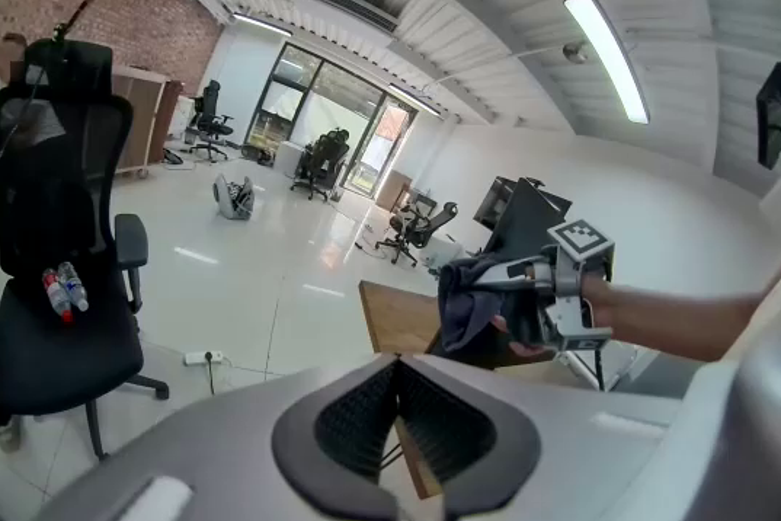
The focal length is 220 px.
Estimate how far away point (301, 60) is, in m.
3.590
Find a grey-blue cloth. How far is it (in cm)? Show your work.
Position in the image: (466, 310)
Edge pixels: (466, 259), (474, 335)
Apparent size = √((474 − 466)² + (335 − 259)²) = 76 px
True size ≈ 9.9 cm
Distance = focal length × true size ÷ apparent size = 220 × 9.9 ÷ 76 = 28.7 cm
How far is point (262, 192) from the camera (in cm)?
263.2
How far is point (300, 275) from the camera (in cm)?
160.5
